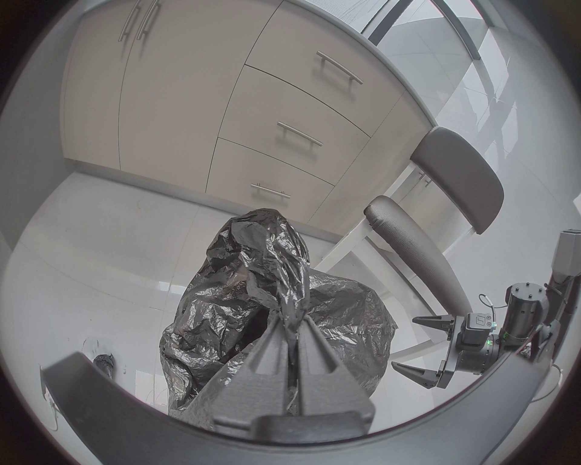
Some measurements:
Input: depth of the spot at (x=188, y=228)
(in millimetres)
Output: 529
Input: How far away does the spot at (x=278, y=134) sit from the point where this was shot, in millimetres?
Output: 427
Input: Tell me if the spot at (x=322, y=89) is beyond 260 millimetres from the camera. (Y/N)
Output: Y.
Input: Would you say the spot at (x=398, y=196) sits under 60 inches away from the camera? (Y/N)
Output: Y.
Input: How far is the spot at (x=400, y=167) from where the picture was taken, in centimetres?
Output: 54.4
